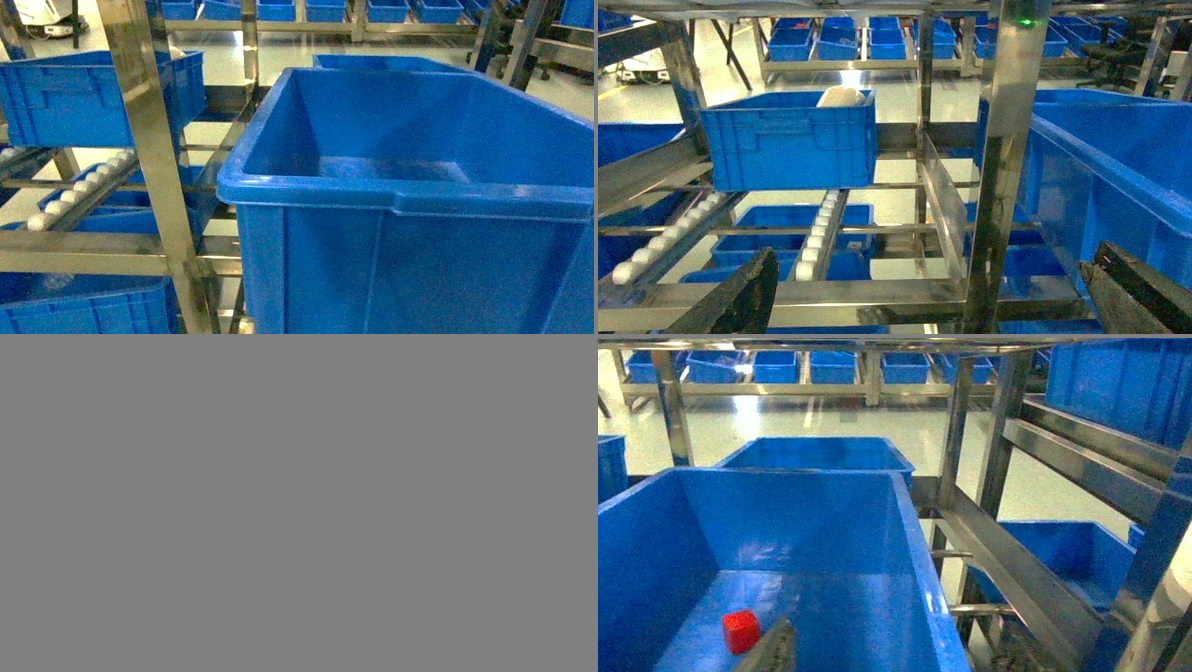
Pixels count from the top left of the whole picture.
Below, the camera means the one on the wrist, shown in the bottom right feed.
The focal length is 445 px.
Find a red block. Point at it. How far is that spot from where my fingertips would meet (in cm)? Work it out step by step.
Where the fingertips would meet: pixel (893, 636), depth: about 10.1 cm
Red block: pixel (741, 632), depth: about 51.9 cm
Ahead = object depth - fingertip depth = 51.9 - 10.1 = 41.8 cm
Right of the fingertips: about -14.0 cm
Down from the fingertips: about 9.0 cm
Total distance = sqrt(ahead^2 + right^2 + down^2) = sqrt(41.8^2 + (-14.0)^2 + 9.0^2) = 45.0 cm
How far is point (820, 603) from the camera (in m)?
0.64
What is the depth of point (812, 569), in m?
0.71
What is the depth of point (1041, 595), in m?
0.66
